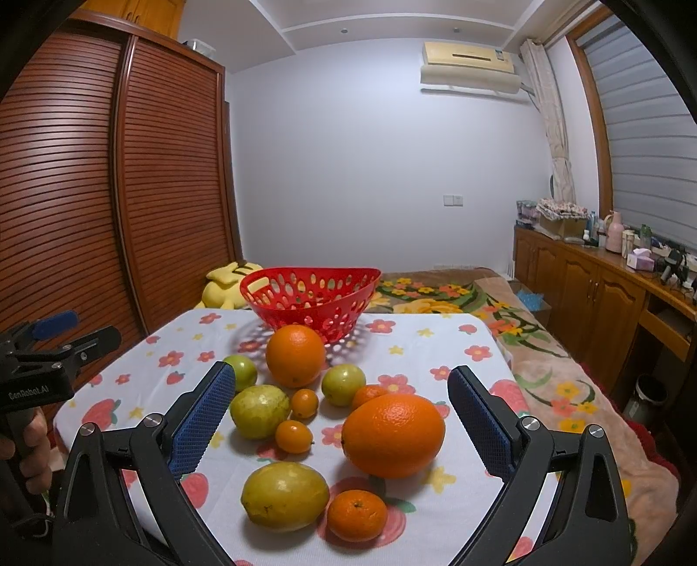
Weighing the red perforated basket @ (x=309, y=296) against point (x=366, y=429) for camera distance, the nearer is point (x=366, y=429).
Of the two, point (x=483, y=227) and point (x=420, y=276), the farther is point (x=483, y=227).
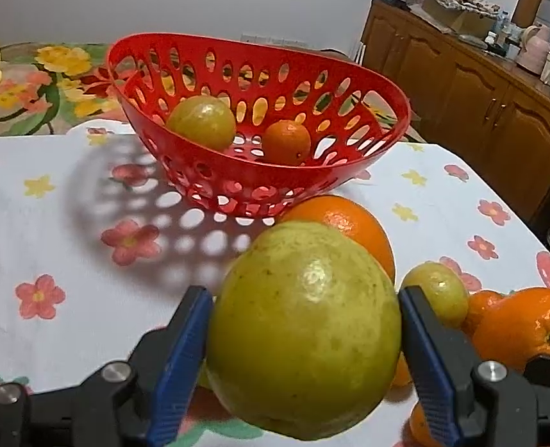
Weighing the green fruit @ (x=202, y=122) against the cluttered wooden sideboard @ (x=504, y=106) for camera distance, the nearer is the green fruit.
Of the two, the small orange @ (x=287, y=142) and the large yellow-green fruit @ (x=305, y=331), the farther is the small orange.
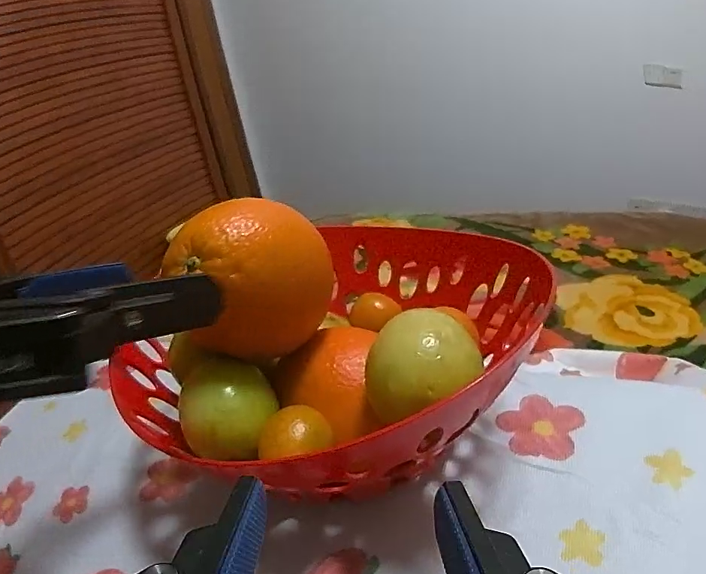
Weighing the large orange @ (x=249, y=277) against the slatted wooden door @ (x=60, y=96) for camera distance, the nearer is the large orange.
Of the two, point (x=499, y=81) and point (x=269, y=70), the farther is point (x=269, y=70).
